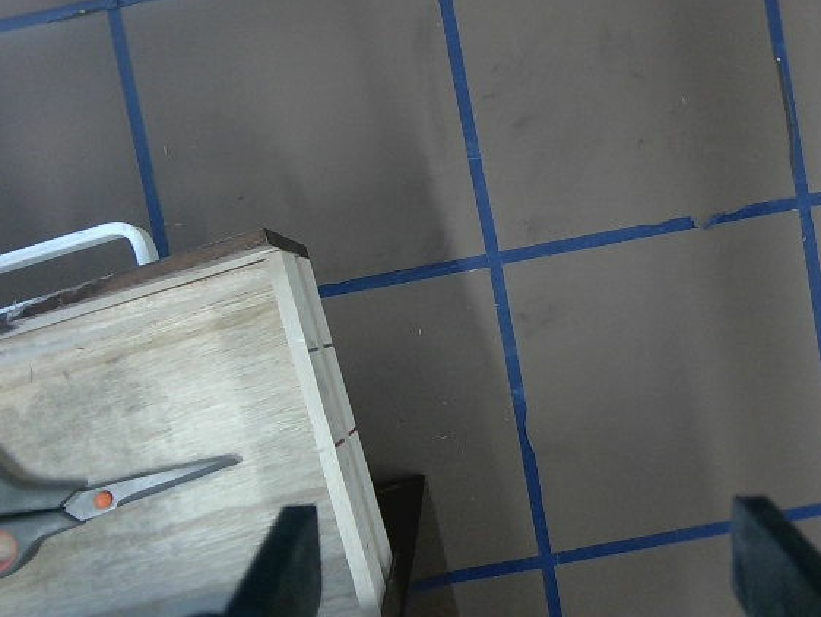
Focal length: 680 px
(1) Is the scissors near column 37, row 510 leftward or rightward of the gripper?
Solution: left
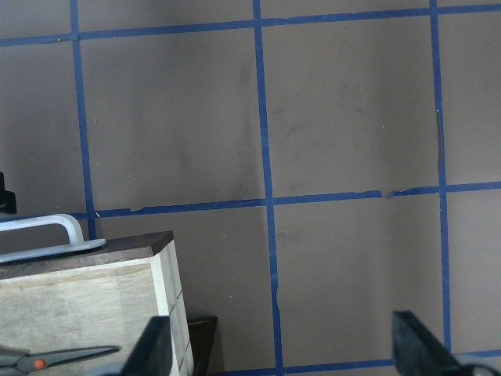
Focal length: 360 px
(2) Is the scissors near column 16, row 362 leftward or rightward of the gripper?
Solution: left
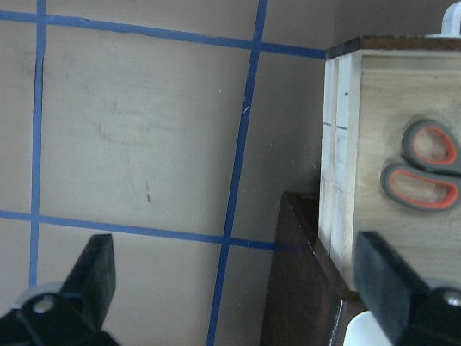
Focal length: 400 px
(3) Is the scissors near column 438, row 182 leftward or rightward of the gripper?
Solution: right
